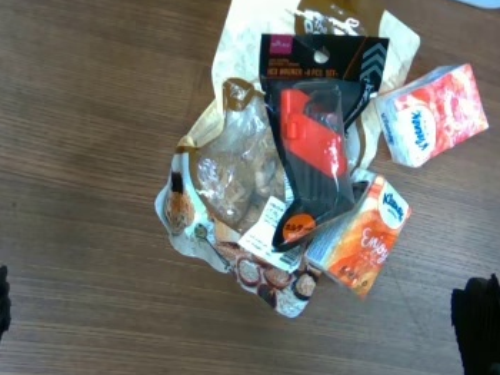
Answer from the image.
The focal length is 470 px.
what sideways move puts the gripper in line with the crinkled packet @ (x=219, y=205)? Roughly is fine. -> Should be 5 mm to the left.
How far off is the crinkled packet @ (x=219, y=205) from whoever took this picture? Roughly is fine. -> Around 291 mm.
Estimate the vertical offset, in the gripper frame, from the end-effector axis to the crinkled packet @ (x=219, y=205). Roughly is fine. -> It's 92 mm down in the gripper's frame.
